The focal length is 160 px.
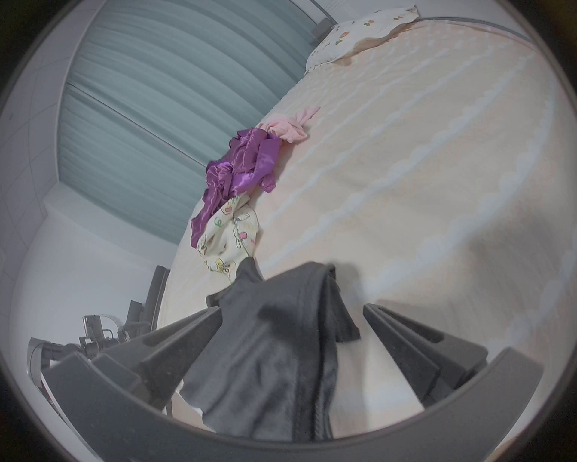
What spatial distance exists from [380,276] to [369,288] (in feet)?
0.039

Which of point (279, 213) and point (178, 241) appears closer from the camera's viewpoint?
point (279, 213)

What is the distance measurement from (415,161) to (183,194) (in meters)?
2.137

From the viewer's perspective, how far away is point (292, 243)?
0.185 meters

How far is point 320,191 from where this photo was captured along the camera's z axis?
0.615ft

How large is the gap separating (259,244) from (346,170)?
15.9 cm

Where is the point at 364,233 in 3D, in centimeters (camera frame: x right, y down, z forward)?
(6.4, 0.2, 12.4)

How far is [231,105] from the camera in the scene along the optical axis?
109.3 cm

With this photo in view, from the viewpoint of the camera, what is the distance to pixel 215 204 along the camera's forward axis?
276mm

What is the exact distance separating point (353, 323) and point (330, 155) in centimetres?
20.2

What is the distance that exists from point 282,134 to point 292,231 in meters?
0.215

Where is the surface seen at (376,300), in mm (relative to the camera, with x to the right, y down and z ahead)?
(62, 48, 95)

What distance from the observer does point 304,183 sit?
0.219 m

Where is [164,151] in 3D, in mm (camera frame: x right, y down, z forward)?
(-1295, -838, 1250)

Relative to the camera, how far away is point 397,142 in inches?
5.10

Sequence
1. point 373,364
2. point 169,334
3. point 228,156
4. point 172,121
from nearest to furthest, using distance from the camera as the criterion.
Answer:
point 169,334
point 373,364
point 228,156
point 172,121

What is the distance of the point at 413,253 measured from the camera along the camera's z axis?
3.52 inches

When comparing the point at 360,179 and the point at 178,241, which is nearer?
the point at 360,179

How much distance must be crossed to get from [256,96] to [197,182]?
110.9 cm

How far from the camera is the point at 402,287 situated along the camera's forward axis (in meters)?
0.086

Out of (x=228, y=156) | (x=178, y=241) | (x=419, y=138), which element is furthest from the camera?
(x=178, y=241)

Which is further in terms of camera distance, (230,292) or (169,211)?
(169,211)

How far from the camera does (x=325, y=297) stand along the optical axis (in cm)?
10.1
